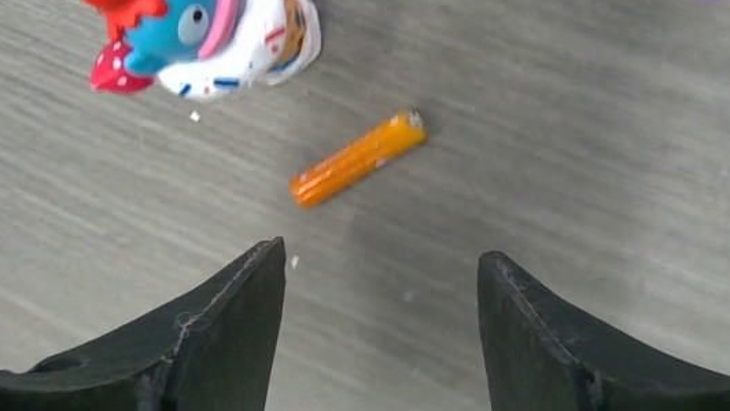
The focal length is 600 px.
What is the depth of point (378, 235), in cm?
17.8
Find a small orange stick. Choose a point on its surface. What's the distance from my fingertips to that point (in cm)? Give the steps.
Where the fingertips would meet: at (378, 261), depth ≈ 14.9 cm
Small orange stick: at (397, 136), depth ≈ 16.6 cm
Ahead = object depth − fingertip depth = 16.6 − 14.9 = 1.7 cm
Right of the fingertips ≈ 0.5 cm
Down from the fingertips ≈ -3.3 cm
Distance = √(ahead² + right² + down²) = √(1.7² + 0.5² + (-3.3)²) = 3.7 cm
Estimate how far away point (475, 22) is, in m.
0.17
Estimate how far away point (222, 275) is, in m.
0.12
